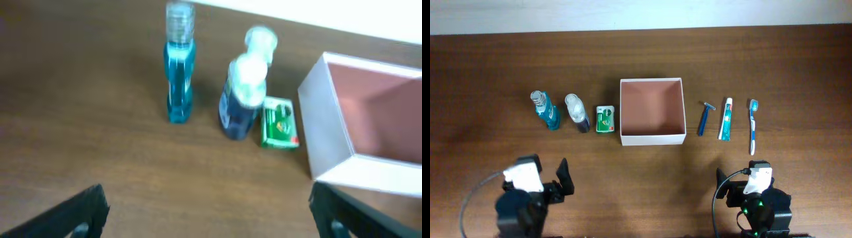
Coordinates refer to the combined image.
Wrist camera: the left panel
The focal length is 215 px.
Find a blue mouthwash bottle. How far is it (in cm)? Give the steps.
Location: (179, 66)
Edge pixels: (163, 62), (194, 62)
Size in pixels = 194 − 163 = 31 px
True size ≈ 3.8 cm
Distance from the camera = focal length × true size / size in pixels = 215 × 3.8 / 31 = 26.4 cm
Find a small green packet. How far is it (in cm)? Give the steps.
Location: (278, 122)
Edge pixels: (260, 122), (294, 122)
Size in pixels = 294 − 260 = 34 px
True size ≈ 5.6 cm
Distance from the camera = focal length × true size / size in pixels = 215 × 5.6 / 34 = 35.4 cm
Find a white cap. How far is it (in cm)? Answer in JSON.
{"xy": [262, 40], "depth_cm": 24.5}
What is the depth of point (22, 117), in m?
0.321
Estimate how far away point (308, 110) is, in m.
0.372
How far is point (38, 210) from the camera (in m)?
0.255
